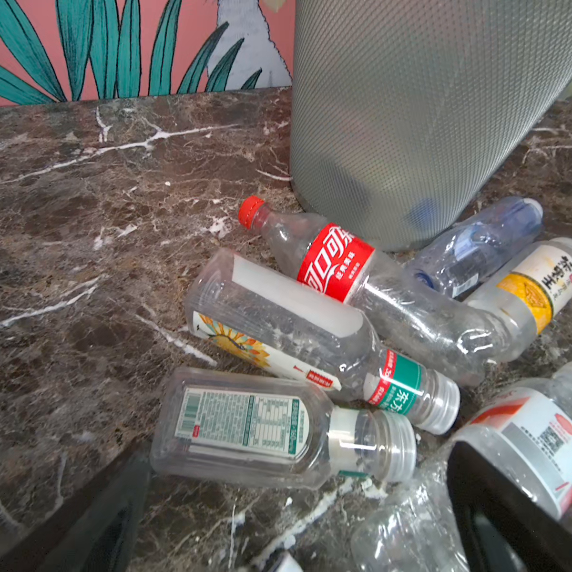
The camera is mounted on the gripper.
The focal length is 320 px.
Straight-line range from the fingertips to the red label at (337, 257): 0.185 meters.
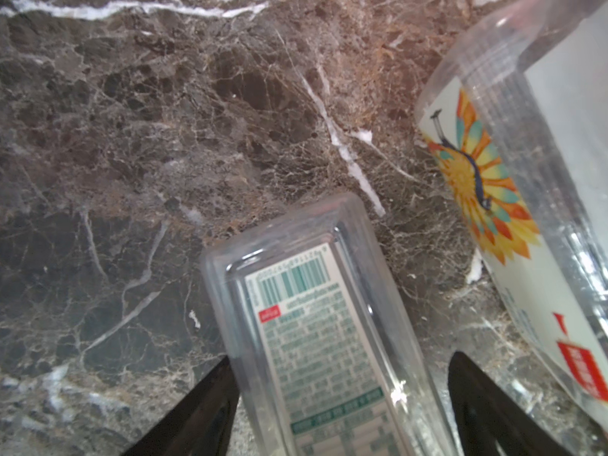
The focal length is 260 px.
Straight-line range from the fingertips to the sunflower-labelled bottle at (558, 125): 0.100 meters.
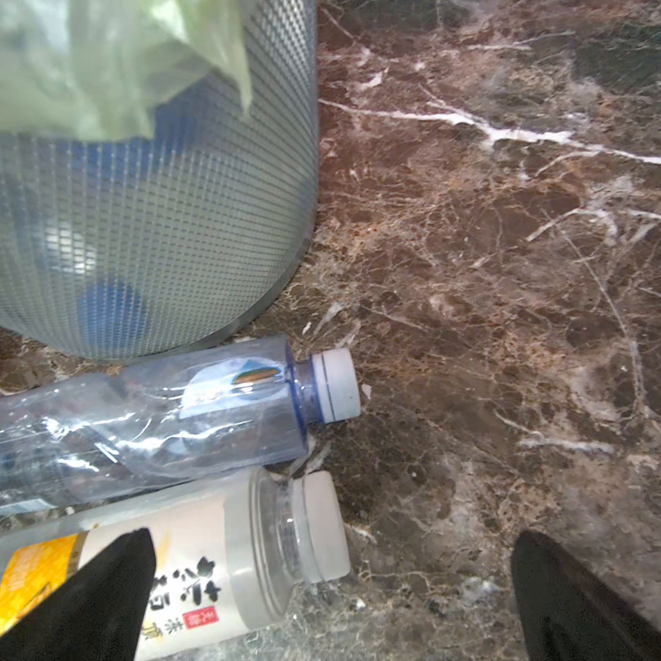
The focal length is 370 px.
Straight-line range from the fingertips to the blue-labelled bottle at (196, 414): 0.086 meters.
